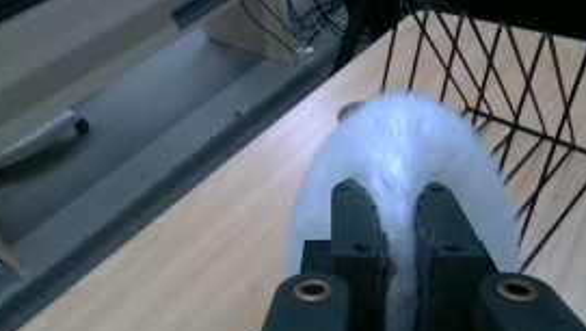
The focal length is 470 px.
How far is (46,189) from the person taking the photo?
1672 mm

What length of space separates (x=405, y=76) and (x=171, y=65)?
1.635 meters

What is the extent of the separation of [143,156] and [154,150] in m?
0.041

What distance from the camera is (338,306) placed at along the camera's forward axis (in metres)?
0.066

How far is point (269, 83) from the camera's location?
1.788 metres

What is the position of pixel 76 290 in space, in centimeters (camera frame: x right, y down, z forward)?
(-21.5, 12.7, 48.7)

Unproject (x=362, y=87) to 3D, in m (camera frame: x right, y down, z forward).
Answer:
(0.092, -0.101, 0.612)

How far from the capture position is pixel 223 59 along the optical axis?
1999mm

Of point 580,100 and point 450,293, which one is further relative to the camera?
point 580,100

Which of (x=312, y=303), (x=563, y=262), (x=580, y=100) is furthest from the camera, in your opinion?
(x=580, y=100)

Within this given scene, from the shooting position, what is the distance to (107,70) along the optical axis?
1404mm

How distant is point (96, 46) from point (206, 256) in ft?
3.528

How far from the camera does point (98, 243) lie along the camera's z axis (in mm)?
1415

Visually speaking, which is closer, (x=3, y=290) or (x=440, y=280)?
(x=440, y=280)

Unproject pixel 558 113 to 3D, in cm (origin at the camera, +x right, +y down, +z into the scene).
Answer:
(28.8, -5.7, 48.4)

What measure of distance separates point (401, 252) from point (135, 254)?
457mm

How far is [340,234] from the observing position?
84mm

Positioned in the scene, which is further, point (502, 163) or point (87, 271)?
point (87, 271)

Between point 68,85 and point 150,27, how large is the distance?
285 millimetres

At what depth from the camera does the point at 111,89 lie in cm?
206.0

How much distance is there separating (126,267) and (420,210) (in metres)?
0.456

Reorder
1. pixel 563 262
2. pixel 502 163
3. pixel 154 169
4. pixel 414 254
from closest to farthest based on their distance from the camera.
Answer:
pixel 414 254, pixel 563 262, pixel 502 163, pixel 154 169

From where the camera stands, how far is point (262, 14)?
1733mm
